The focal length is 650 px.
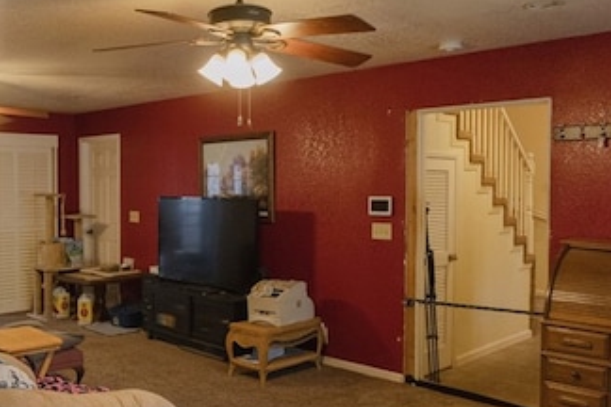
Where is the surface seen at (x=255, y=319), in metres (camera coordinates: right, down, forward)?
(-0.41, 0.91, 5.08)

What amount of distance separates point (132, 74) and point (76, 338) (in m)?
2.11

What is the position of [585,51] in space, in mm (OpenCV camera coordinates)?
(1658, -919, 4212)

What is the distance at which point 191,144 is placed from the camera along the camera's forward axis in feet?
21.1

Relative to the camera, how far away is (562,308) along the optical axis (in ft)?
12.5

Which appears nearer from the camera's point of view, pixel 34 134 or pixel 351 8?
pixel 351 8

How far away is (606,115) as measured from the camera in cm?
416

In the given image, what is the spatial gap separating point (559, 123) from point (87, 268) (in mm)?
5133

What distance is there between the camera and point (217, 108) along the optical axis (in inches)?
244

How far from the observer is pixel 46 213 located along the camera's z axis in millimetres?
7370

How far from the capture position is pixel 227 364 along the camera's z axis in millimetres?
5300

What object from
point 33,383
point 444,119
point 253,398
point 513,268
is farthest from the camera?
point 513,268

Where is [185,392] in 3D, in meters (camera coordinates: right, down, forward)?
(-0.86, 1.35, 4.55)

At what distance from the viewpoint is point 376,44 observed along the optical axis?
426 cm

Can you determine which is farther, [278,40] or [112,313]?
[112,313]

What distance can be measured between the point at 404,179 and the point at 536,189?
9.02 feet

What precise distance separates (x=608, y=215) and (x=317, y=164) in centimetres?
216

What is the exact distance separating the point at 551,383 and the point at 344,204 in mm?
2084

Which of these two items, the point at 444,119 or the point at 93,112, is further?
the point at 93,112

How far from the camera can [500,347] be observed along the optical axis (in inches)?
247

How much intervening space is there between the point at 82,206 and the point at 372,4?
558cm

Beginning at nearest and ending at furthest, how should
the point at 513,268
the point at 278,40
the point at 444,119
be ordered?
the point at 278,40 → the point at 444,119 → the point at 513,268

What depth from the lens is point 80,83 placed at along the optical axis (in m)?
5.41
